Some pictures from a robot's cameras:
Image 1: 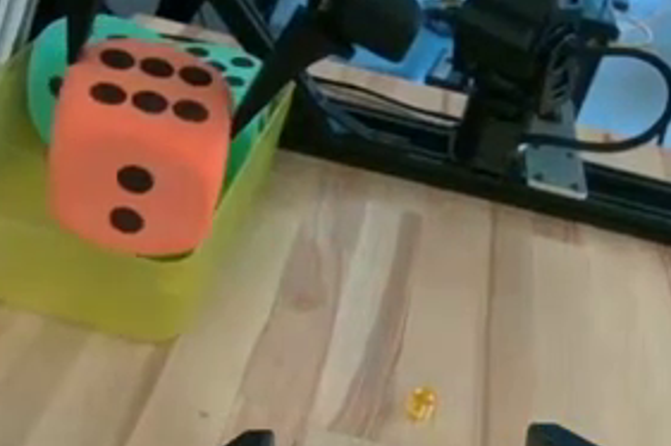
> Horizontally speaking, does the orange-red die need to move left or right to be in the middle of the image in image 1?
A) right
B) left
A
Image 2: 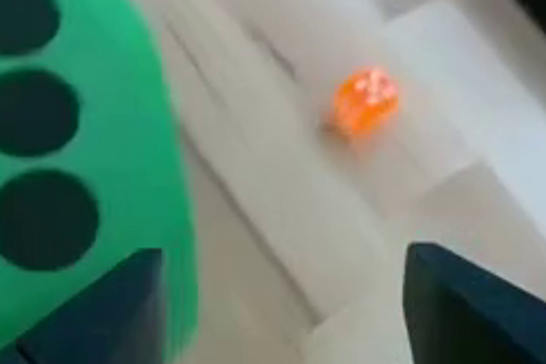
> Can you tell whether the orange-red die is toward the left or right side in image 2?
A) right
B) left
A
